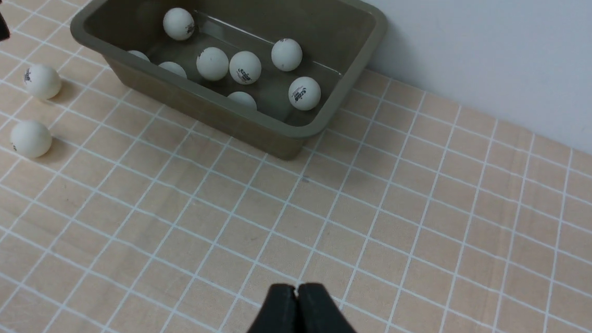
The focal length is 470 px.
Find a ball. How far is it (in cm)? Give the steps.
Location: (304, 87)
Opposite edges: (304, 76), (304, 110)
Size in pixels = 110 - 76 = 34 px
True size ≈ 3.9 cm
Distance from the camera = focal length * true size / size in pixels = 470 * 3.9 / 34 = 53.9 cm
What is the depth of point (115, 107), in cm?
57.2
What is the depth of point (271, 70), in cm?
61.9
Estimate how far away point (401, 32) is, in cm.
58.0
